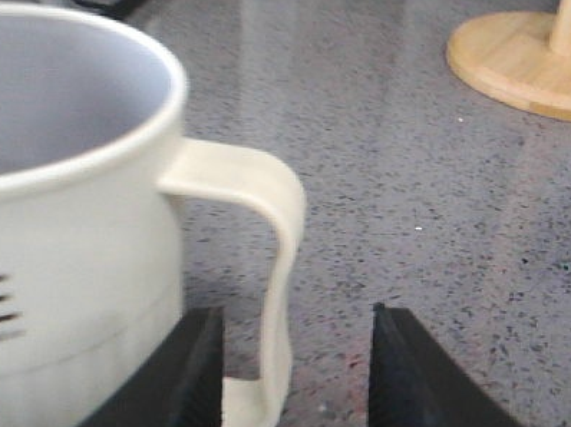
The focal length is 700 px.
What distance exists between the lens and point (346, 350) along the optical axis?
22.0 cm

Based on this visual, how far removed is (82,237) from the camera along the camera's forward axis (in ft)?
0.413

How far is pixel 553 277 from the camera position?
0.838ft

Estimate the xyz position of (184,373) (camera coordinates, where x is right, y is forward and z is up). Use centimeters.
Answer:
(-1.3, 9.0, -2.0)

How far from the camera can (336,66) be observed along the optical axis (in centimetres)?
39.5

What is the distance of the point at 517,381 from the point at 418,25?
298 millimetres

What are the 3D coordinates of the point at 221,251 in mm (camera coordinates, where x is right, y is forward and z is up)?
(-23, 255, -14)

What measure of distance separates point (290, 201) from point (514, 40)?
1.040 ft

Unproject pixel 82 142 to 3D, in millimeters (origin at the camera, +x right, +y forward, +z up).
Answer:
(-53, 184, 18)

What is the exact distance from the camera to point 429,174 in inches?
12.11

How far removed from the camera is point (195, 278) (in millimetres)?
242

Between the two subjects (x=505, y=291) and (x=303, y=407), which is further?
(x=505, y=291)

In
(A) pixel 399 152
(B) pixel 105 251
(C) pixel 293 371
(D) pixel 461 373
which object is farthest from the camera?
(A) pixel 399 152

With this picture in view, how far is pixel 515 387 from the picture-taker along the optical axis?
21.3 cm

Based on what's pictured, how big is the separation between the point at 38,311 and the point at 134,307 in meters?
0.021

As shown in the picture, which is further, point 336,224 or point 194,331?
point 336,224

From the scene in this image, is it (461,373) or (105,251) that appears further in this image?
(105,251)

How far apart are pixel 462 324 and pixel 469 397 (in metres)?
0.152

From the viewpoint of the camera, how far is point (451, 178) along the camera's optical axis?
0.307 meters

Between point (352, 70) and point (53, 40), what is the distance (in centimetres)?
24.1

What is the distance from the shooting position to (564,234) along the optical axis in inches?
10.95

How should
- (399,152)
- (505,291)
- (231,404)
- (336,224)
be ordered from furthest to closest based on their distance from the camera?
(399,152) > (336,224) > (505,291) > (231,404)

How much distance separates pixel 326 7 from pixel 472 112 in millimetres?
159
